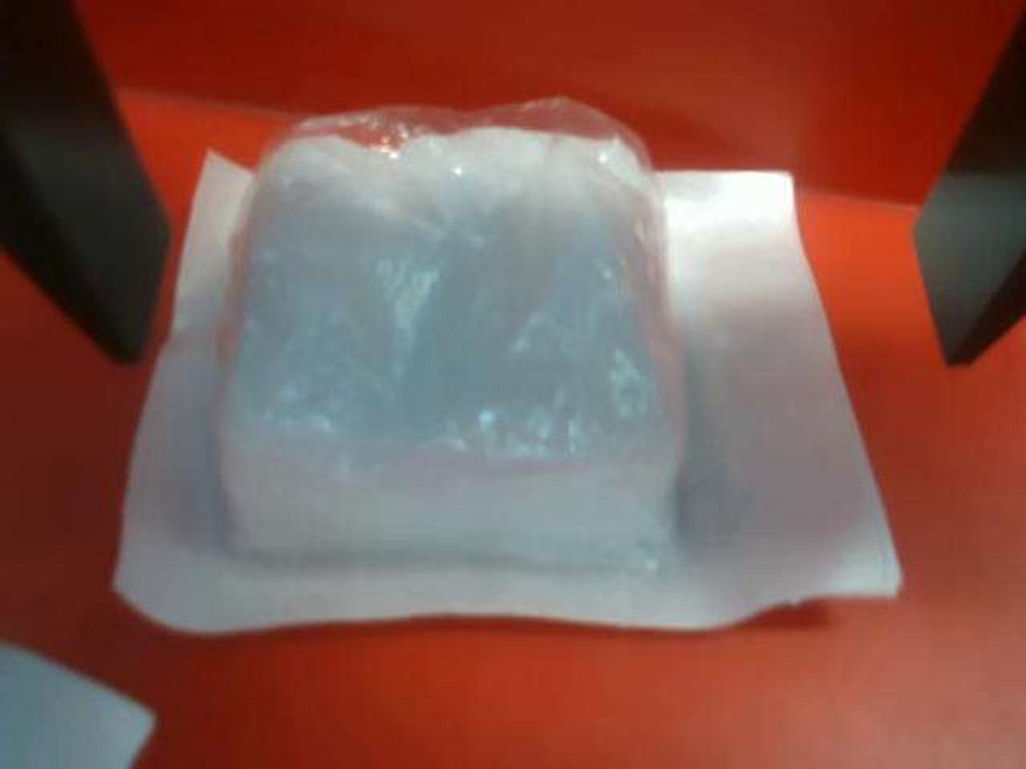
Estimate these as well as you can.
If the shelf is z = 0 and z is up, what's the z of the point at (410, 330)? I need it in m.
Around 0.024m.
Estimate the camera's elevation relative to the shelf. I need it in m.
Around 0.109m.
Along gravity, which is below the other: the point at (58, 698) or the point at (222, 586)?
The point at (222, 586).
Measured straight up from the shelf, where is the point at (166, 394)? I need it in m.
Around 0.000m.
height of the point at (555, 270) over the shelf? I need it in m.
Around 0.025m.
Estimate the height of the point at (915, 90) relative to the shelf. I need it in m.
Around 0.020m.
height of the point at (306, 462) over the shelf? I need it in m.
Around 0.020m.
